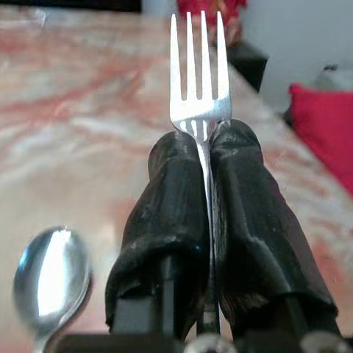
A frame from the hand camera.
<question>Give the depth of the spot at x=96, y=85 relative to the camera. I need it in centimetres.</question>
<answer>38.4 cm</answer>
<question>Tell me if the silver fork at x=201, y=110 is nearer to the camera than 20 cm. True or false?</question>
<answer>true</answer>
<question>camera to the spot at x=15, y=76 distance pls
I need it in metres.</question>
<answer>0.384 m</answer>
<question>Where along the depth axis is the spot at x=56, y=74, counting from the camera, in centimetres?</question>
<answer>39.9 cm</answer>
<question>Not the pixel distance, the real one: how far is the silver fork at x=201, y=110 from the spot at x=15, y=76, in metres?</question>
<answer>0.363 m</answer>
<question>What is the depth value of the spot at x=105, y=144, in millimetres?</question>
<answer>285 mm</answer>
